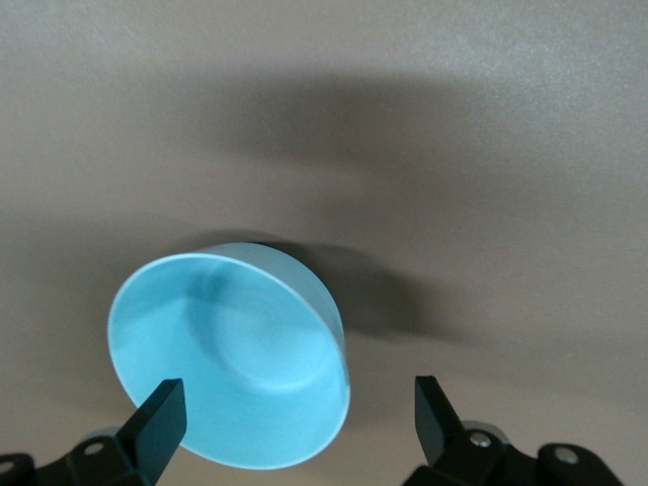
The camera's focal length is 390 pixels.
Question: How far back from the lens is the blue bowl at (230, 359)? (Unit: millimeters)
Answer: 236 mm

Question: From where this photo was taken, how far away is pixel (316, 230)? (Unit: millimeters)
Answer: 197 mm

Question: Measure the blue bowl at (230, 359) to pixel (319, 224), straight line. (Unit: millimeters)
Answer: 105 mm

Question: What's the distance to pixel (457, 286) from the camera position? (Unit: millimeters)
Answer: 189 mm

